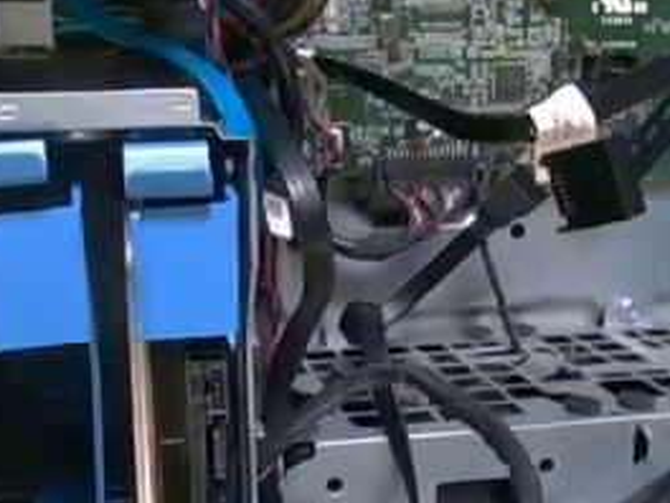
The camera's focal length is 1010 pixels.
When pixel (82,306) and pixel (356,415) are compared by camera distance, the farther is pixel (356,415).
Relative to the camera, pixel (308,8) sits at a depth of 0.263 m.
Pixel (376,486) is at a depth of 0.271 m.
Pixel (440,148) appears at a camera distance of 0.338 m.
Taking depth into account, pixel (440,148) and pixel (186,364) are 0.162 m apart.
